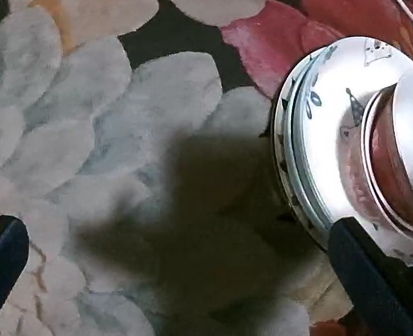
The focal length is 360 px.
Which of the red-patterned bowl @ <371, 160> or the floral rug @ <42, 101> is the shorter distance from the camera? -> The red-patterned bowl.
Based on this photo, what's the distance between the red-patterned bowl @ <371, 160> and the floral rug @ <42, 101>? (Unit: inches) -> About 9.4 inches.
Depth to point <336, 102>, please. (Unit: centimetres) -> About 27.9 centimetres.
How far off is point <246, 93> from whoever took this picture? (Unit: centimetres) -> About 30.1 centimetres.
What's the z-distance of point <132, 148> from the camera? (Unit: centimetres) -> About 26.8 centimetres.
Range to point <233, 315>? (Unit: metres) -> About 0.252 metres.
